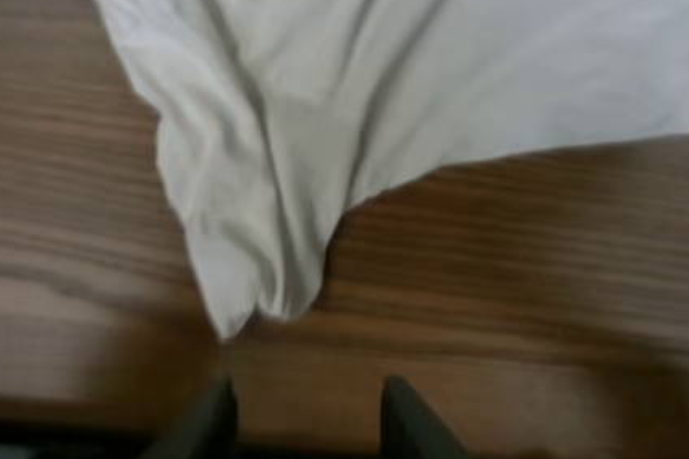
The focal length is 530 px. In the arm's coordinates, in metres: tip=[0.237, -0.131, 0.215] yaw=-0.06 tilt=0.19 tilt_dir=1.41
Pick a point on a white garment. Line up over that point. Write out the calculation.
White garment: at (353, 54)
Going straight down, the gripper lands at: (305, 179)
Offset right in the image ~ 0.026 m
Offset up in the image ~ 0.068 m
Image right, in the arm's axes = (cos(yaw), sin(yaw)) = (cos(-0.06), sin(-0.06)) = (0.998, -0.060)
Image up, in the arm's axes = (-sin(yaw), cos(yaw)) = (0.060, 0.998)
Move = offset right * image right + offset up * image up = 0.026 * (0.998, -0.060) + 0.068 * (0.060, 0.998) = (0.030, 0.066) m
Goal = tip + move = (0.237, -0.131) + (0.030, 0.066) = (0.267, -0.065) m
Distance to move = sqrt(0.030**2 + 0.066**2) = 0.072 m
Lined up before moving (within 0.02 m)? 0.072 >= 0.02, so no
